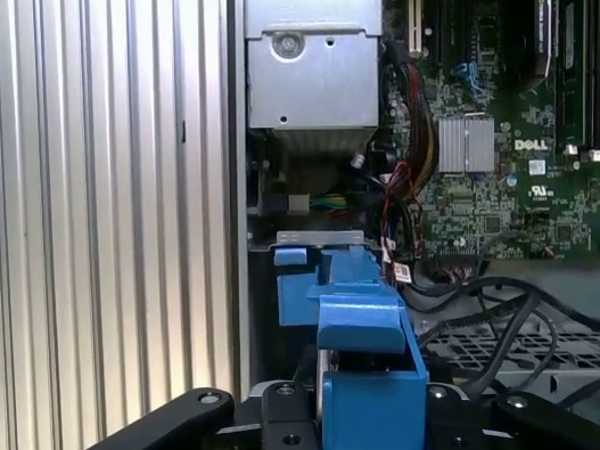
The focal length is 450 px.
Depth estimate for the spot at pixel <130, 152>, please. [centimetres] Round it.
Approx. 39 centimetres.
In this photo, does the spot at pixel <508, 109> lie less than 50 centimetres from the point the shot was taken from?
Yes.
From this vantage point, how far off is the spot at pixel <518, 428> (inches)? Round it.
Approx. 4 inches.
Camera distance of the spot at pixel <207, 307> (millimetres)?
Approx. 393 millimetres.
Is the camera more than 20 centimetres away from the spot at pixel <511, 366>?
Yes.
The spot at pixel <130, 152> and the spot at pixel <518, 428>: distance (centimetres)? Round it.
Approx. 37 centimetres.
